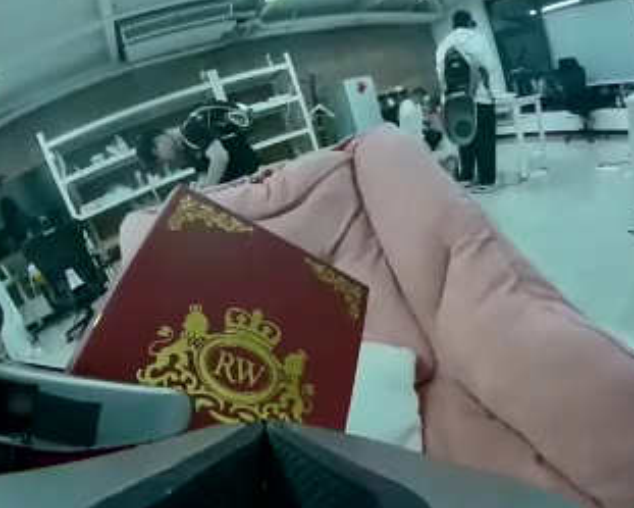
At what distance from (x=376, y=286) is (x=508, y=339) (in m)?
0.255

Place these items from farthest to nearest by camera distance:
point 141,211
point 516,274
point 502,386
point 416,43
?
point 416,43 > point 141,211 > point 516,274 > point 502,386

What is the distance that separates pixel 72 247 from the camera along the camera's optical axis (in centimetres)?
199.6

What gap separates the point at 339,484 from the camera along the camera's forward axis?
6.7 cm

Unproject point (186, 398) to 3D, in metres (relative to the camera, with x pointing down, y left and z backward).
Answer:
(0.072, 0.063, -0.133)

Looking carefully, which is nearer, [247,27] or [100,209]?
[100,209]

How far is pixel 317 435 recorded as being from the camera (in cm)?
9.1

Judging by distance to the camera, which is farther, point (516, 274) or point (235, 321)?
point (516, 274)

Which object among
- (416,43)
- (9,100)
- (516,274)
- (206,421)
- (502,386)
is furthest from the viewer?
(416,43)

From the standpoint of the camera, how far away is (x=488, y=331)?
0.405 metres

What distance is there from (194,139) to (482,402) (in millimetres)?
1856

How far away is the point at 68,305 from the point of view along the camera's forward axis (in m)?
2.008

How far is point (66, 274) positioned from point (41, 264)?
216 millimetres

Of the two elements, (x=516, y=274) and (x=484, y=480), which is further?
(x=516, y=274)

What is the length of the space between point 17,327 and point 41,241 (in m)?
1.156

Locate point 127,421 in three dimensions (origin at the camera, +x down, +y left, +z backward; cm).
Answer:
(7.2, 8.0, -10.5)

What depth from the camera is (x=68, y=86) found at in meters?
2.716

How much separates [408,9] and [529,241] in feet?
15.174

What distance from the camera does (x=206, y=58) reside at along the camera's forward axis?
343.5 cm

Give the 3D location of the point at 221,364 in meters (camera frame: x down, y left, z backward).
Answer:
(0.063, 0.054, -0.163)

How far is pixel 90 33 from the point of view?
2.286m

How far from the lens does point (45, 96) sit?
260.2 cm

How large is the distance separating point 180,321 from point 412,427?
0.416m
